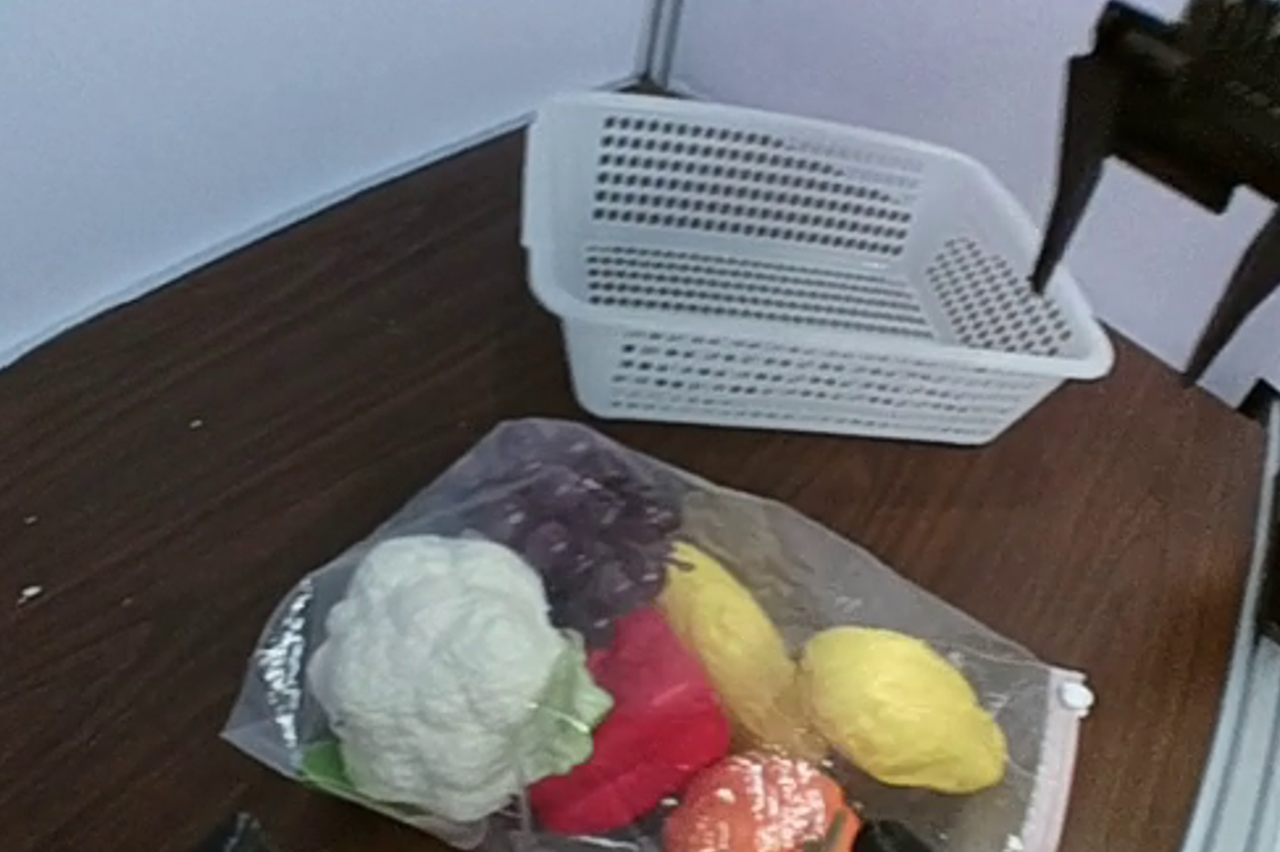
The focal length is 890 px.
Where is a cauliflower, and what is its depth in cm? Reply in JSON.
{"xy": [458, 700], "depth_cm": 27.3}
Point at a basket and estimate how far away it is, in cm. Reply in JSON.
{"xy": [745, 266], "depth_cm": 63.8}
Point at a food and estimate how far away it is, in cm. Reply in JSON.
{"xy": [894, 708], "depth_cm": 30.5}
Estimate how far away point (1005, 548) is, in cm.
47.4
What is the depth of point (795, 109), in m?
0.846
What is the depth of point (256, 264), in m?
0.590
